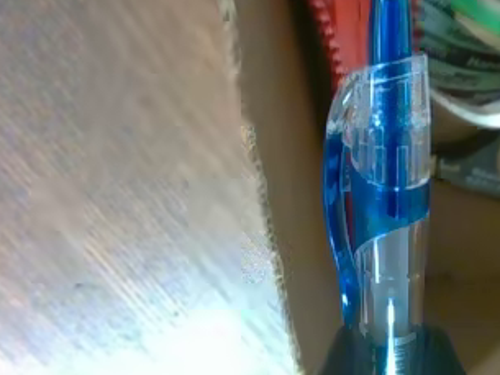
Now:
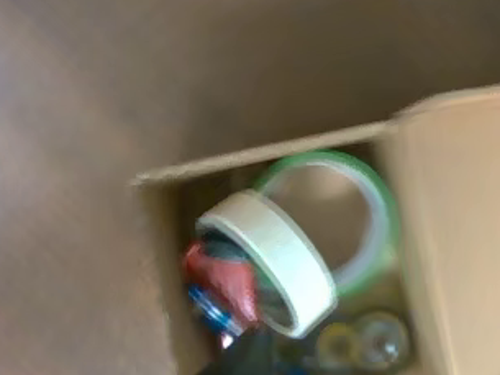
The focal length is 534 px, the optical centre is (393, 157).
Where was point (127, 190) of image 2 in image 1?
out of view
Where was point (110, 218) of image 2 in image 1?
out of view
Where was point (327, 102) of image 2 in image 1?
out of view
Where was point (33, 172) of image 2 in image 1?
out of view
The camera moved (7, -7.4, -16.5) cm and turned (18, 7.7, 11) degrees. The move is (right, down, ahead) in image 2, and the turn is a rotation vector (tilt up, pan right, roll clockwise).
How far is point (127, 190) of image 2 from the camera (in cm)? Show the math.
Match in image 1: out of view, so can't triangulate
Depth by eye ~ 34.2 cm
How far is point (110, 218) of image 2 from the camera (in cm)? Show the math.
Match in image 1: out of view, so can't triangulate
Depth by eye ~ 34.0 cm
